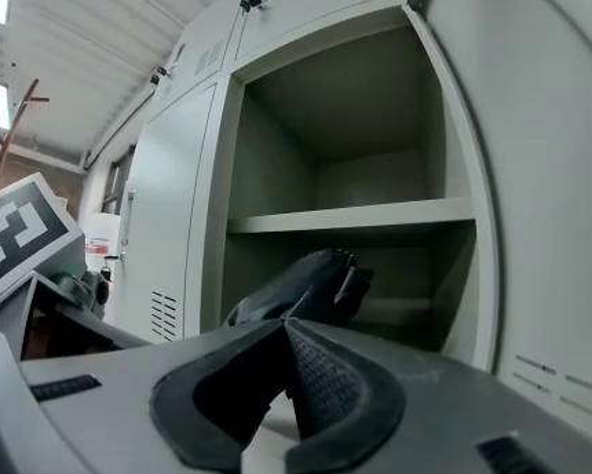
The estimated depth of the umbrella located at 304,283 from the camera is 155 millimetres.
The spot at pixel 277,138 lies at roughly 402 millimetres from the camera.
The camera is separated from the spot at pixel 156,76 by 345 millimetres.
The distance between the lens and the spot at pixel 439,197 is 308 millimetres.
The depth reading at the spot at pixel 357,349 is 78 millimetres.
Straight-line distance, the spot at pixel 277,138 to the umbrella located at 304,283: 347 millimetres.
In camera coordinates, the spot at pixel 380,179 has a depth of 525 millimetres.
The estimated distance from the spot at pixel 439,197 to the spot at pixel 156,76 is 652 millimetres.
